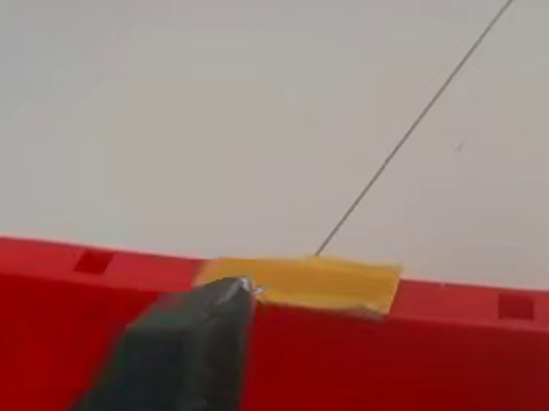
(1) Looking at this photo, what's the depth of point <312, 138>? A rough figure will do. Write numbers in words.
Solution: thirty-five centimetres
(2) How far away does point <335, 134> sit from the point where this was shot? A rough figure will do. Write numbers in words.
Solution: thirty-five centimetres
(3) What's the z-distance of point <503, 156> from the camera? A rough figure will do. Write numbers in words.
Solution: thirty-two centimetres
